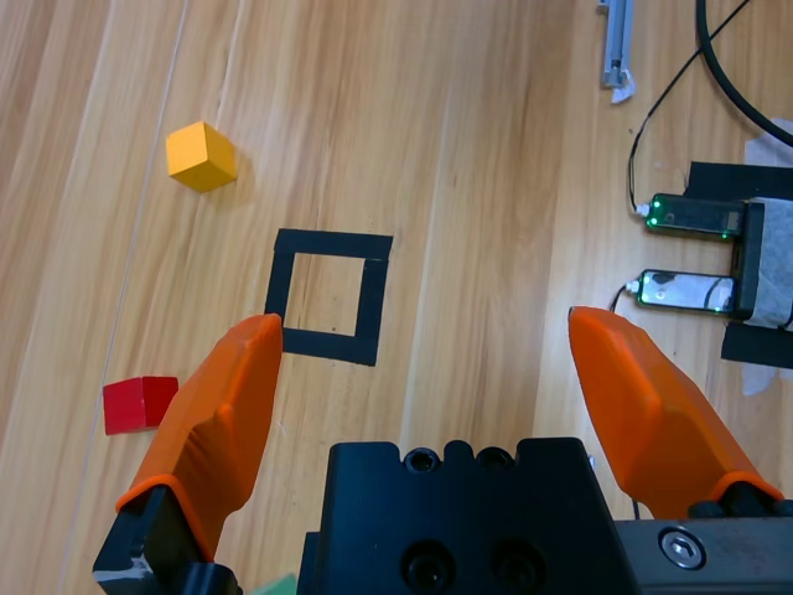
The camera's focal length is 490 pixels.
- how wide would u say the yellow cube at (200, 151) is
Roughly is fine. Tell me briefly.
- For the yellow cube at (200, 151), the width is 59 millimeters.
- Determine the distance from the red cube at (136, 402) to the yellow cube at (200, 151). Roughly is fine. Tell me briefly.
- distance from the red cube at (136, 402) to the yellow cube at (200, 151) is roughly 207 millimeters
